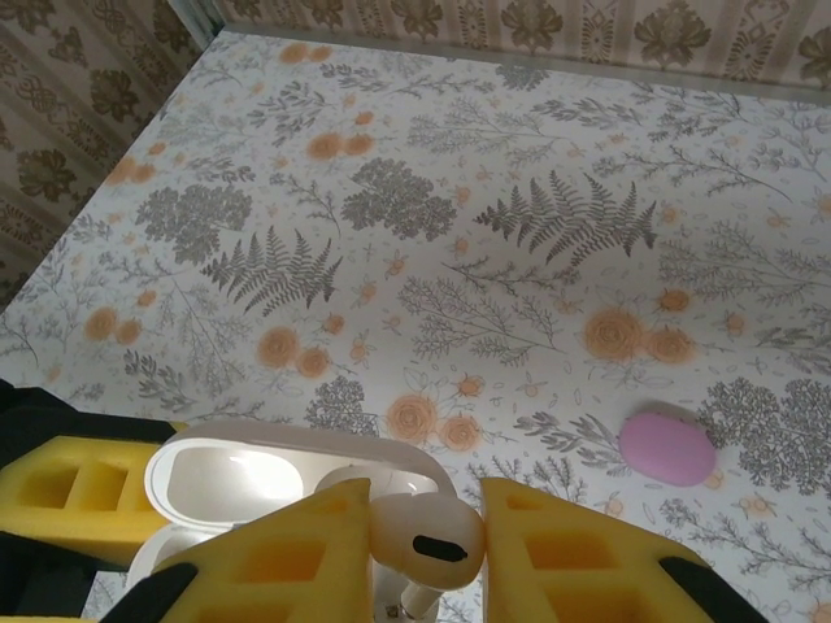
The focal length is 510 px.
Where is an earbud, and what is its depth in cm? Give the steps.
Location: (416, 543)
Endpoints: (402, 494), (455, 588)
Span in pixels = sqrt((455 - 402)**2 + (588 - 494)**2) = 108 px
Actual span ~ 1.7 cm
Distance from the camera = focal length * actual span / span in pixels = 510 * 1.7 / 108 = 8.0 cm
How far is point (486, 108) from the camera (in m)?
0.53
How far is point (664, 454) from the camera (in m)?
0.33
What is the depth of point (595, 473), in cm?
36.1
